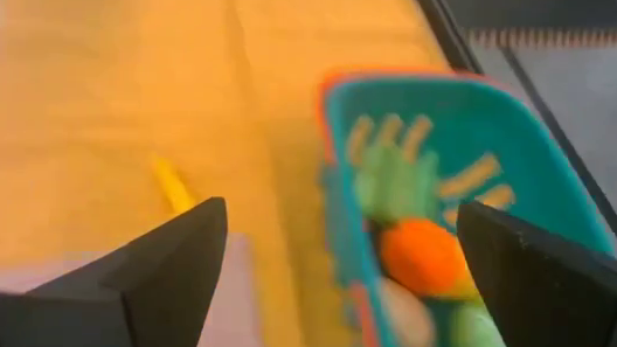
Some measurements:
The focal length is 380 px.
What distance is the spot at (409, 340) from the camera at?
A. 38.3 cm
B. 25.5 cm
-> B. 25.5 cm
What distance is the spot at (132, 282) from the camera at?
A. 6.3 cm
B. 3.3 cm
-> A. 6.3 cm
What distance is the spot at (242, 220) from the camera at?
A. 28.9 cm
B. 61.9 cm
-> A. 28.9 cm
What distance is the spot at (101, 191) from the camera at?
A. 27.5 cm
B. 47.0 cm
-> A. 27.5 cm
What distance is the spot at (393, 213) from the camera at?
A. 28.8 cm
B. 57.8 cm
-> A. 28.8 cm
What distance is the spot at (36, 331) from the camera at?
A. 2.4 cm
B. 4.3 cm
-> B. 4.3 cm
